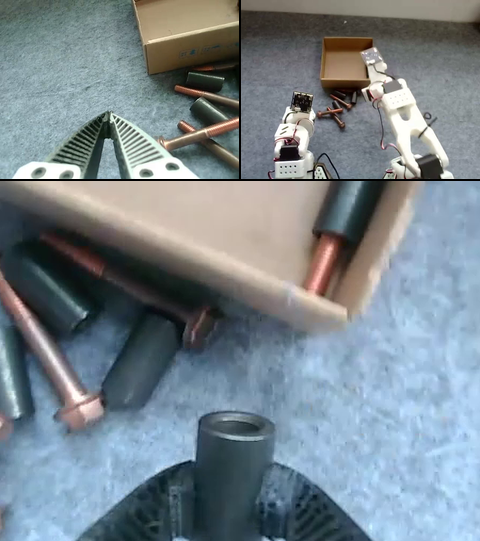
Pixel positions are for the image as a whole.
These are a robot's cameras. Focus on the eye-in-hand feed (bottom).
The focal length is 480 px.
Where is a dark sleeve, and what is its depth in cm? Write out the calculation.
Pixel: (235, 442)
Edges: (196, 489), (259, 494)
Size in the image = √((259 − 196)² + (494 − 489)²) = 63 px
Actual size ≈ 1.4 cm
Depth = focal length × actual size / size in the image = 480 × 1.4 / 63 = 10.7 cm
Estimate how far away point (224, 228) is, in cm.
18.8
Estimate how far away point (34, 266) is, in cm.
17.3
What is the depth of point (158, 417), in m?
0.191
